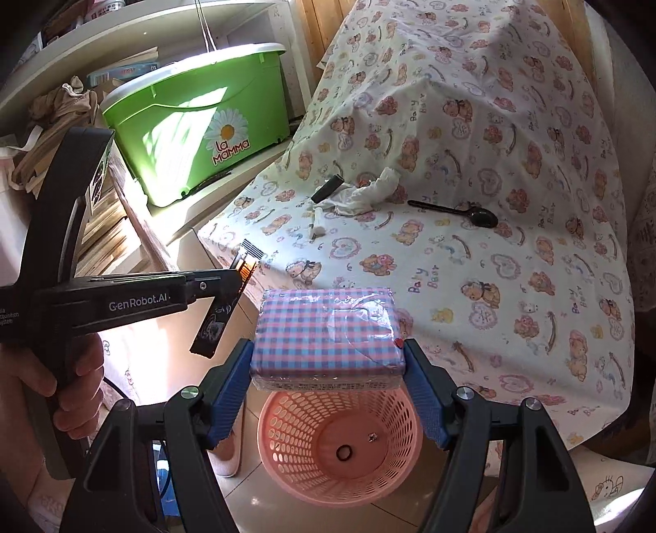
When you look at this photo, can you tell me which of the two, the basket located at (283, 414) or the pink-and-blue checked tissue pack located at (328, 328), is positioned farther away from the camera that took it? the basket
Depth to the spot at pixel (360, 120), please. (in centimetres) 30.8 centimetres
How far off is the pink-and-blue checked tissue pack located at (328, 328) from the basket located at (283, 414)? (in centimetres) 35.4 centimetres
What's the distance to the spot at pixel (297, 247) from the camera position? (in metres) 0.280 metres
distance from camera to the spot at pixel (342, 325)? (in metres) 0.120 metres
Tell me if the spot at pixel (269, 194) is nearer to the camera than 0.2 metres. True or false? false
